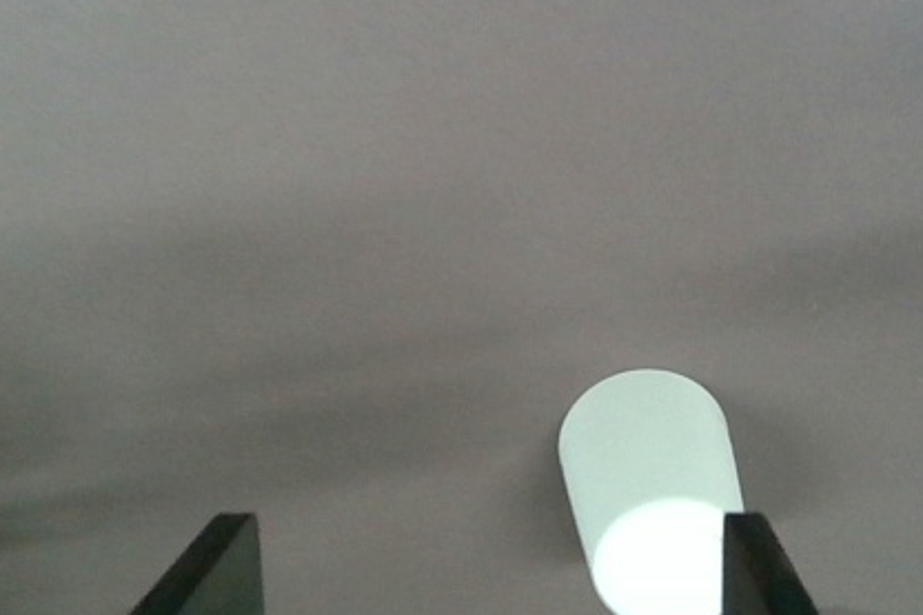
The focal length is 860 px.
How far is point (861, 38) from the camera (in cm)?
32.0
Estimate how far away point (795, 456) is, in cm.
38.0
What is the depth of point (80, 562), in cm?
38.7
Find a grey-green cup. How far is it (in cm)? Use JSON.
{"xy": [651, 493], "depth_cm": 29.3}
